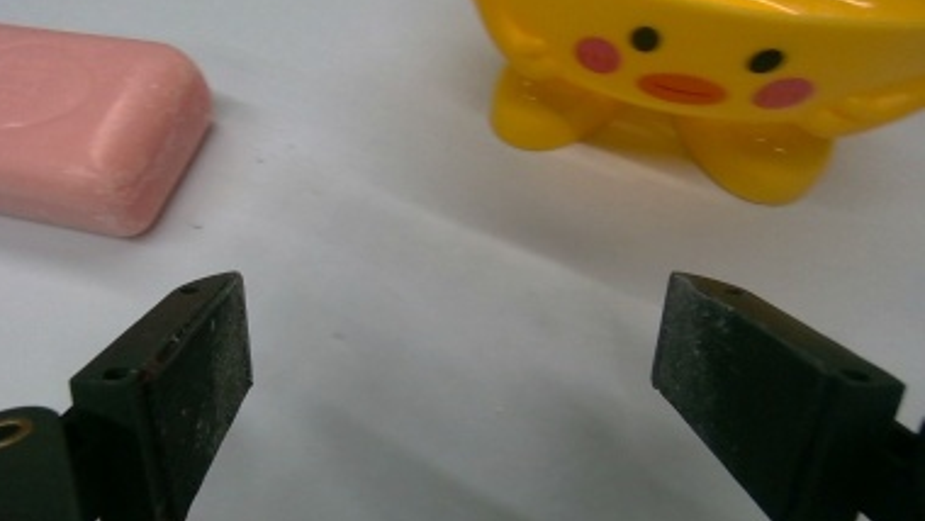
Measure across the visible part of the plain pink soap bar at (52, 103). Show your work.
Actual size ~ 5.4 cm
Edge pixels: (29, 220), (67, 32)
Apparent size = sqrt((67 - 29)**2 + (220 - 32)**2) = 192 px
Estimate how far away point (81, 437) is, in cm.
6.3
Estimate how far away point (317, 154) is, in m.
0.157
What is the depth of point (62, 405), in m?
0.126
